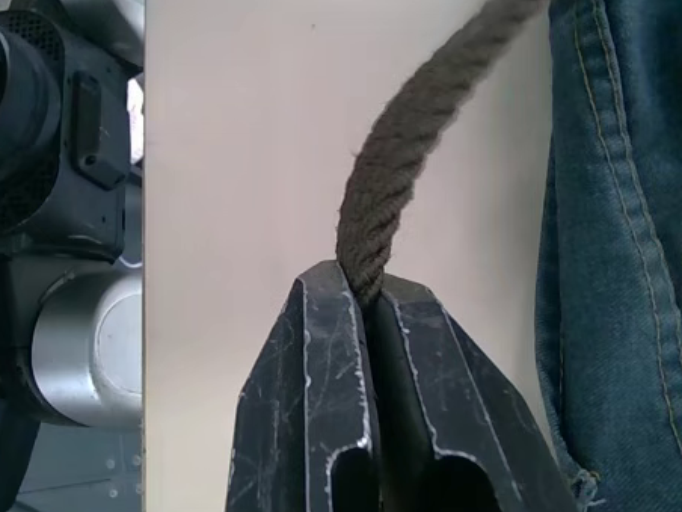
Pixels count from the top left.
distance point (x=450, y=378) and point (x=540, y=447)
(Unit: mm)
11 millimetres
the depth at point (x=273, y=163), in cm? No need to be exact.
20 centimetres
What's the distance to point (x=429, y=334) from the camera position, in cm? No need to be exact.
7 centimetres
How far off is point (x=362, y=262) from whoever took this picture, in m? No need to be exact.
0.08 metres
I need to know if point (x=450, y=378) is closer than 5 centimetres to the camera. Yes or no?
No
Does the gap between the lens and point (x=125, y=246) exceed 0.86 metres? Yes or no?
No
